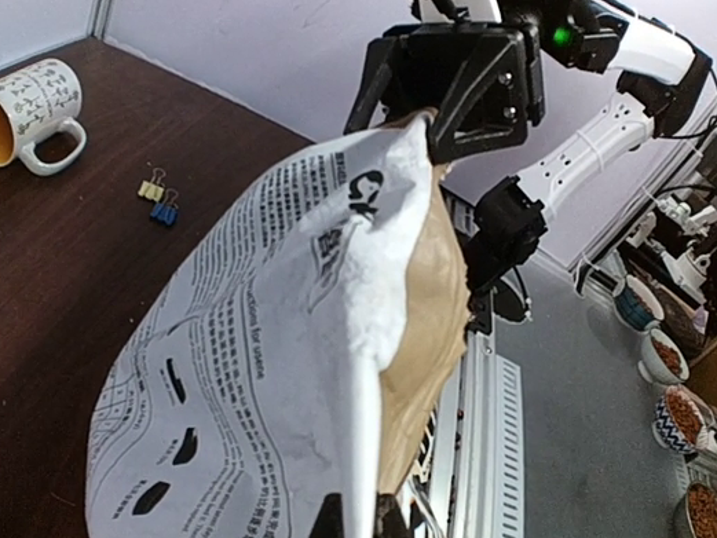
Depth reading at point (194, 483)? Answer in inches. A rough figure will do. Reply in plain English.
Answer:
Estimated at 5 inches.
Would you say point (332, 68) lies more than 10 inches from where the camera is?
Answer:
Yes
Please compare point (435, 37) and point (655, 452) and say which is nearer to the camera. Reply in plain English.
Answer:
Point (435, 37), it seems.
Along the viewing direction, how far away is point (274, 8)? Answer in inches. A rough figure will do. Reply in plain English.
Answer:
Looks like 26 inches.
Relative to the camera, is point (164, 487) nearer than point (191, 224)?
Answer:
Yes
